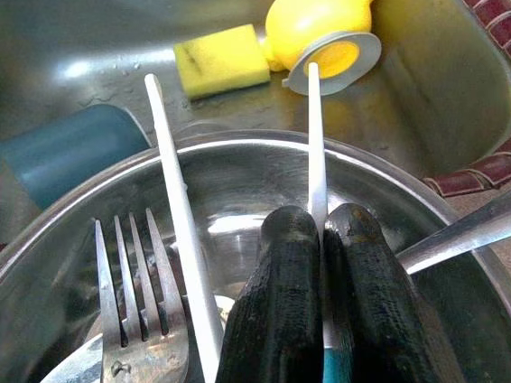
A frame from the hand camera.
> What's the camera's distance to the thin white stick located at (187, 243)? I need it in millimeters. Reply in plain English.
The distance from the camera to the thin white stick located at (187, 243) is 116 mm.
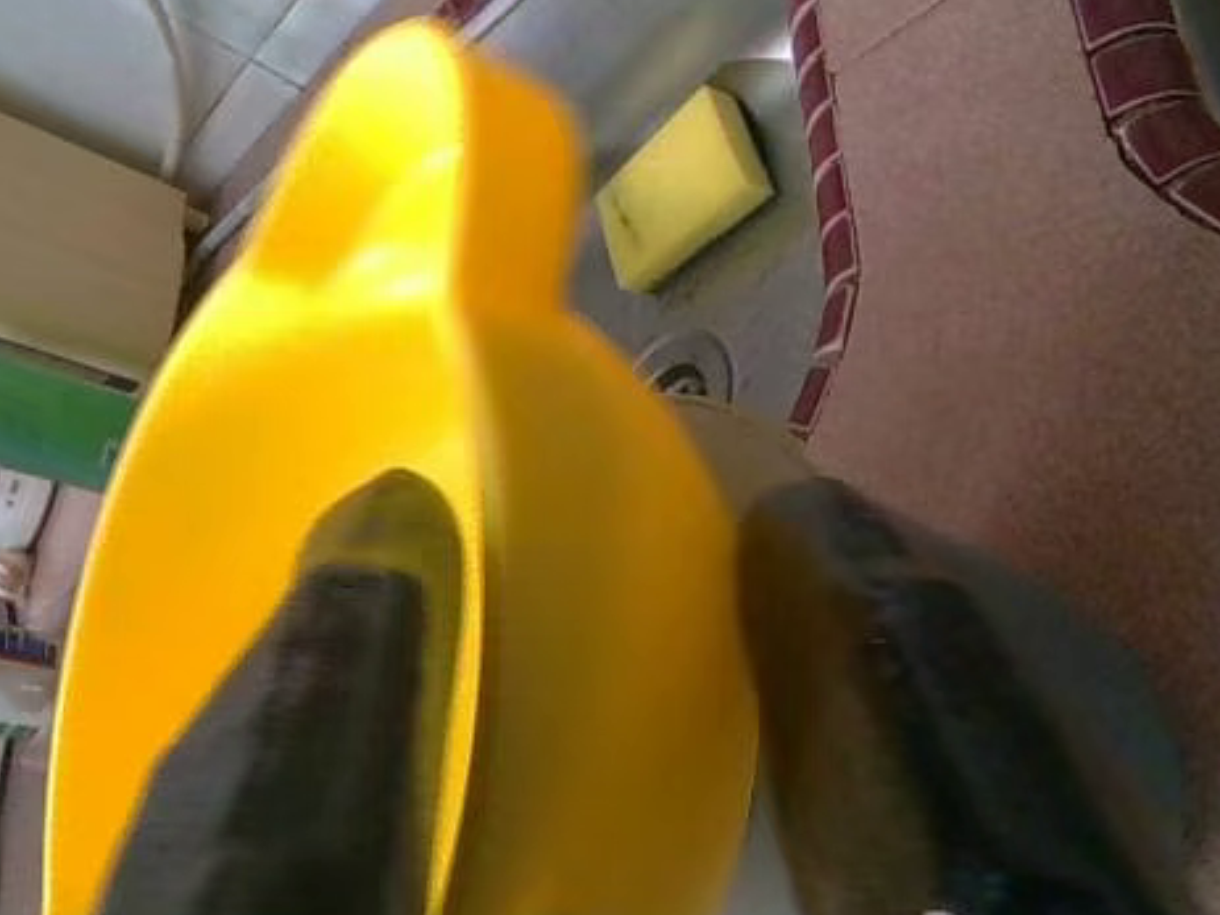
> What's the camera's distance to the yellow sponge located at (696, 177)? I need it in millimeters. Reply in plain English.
The distance from the camera to the yellow sponge located at (696, 177) is 538 mm.
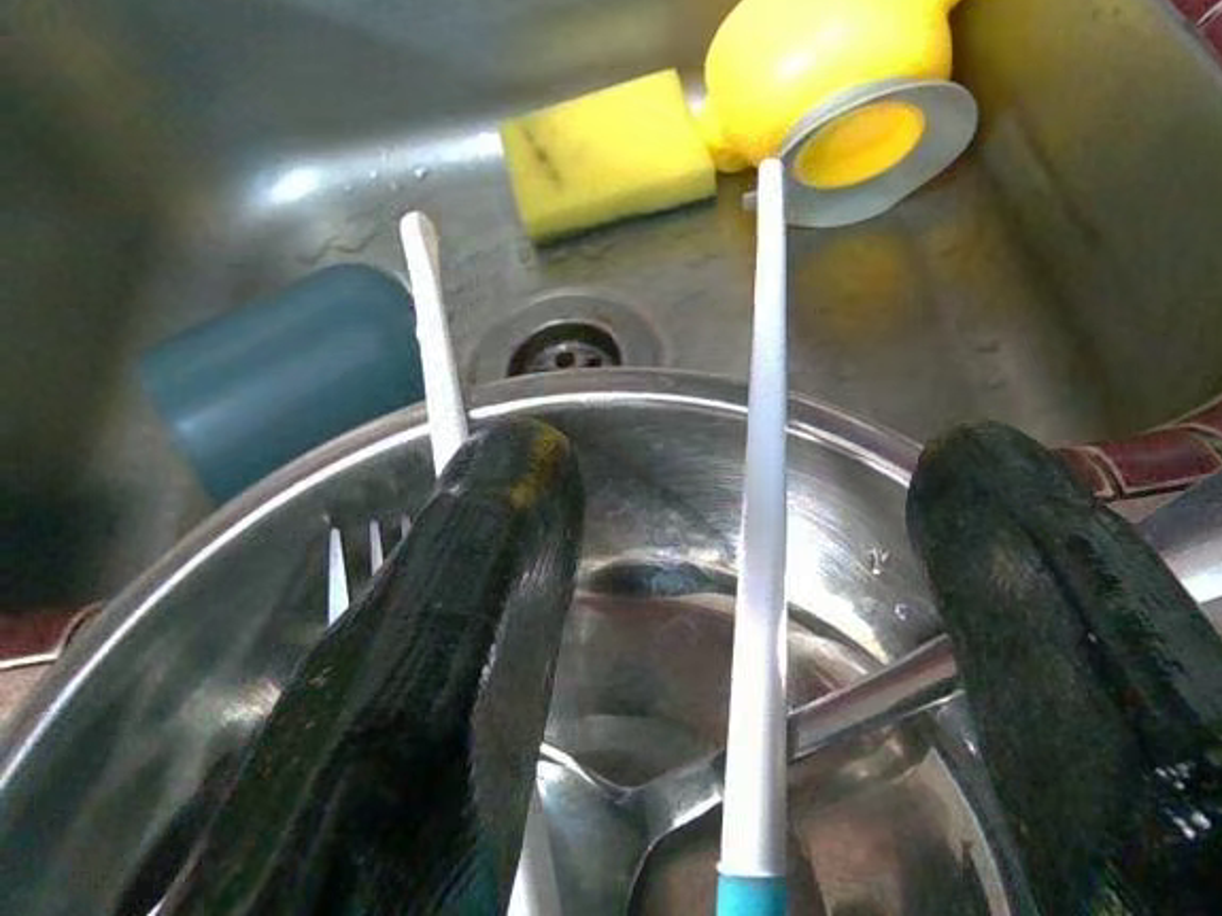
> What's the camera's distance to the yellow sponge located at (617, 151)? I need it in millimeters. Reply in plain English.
The distance from the camera to the yellow sponge located at (617, 151) is 400 mm.
